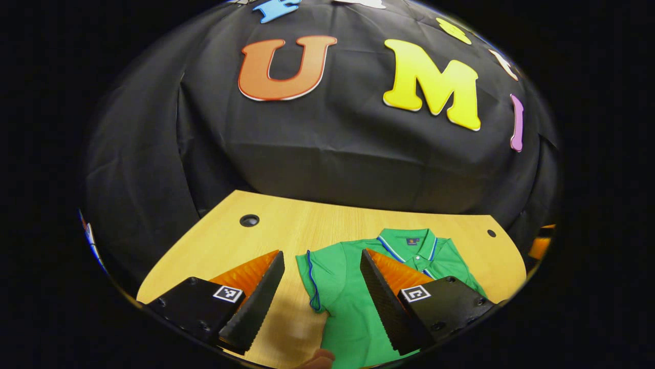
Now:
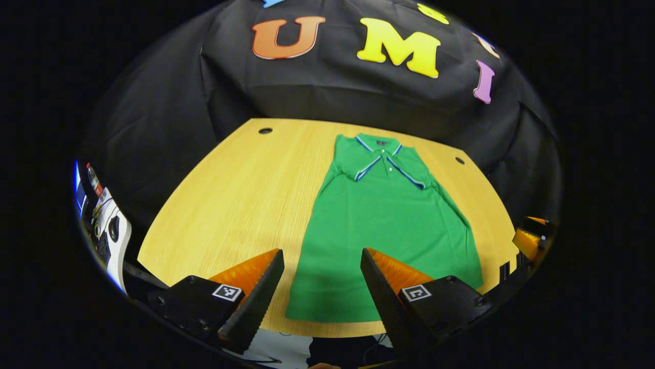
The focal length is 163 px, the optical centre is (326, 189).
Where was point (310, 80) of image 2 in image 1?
[314, 141]
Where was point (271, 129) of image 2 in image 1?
[259, 218]
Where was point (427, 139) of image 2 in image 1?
[457, 214]
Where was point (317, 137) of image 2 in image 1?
[324, 237]
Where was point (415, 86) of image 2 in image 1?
[455, 147]
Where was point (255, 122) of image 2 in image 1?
[241, 196]
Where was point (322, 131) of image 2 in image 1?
[330, 226]
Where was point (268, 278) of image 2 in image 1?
on the gripper
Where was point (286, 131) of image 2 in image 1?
[277, 223]
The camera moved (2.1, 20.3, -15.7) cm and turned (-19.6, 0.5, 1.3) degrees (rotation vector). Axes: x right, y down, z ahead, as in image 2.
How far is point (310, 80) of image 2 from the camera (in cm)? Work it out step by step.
In image 1: (314, 141)
Lens distortion: too large to triangulate
Estimated depth ~ 50.0 cm
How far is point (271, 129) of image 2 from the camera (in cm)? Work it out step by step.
In image 1: (259, 218)
Lens distortion: too large to triangulate
Estimated depth ~ 55.7 cm
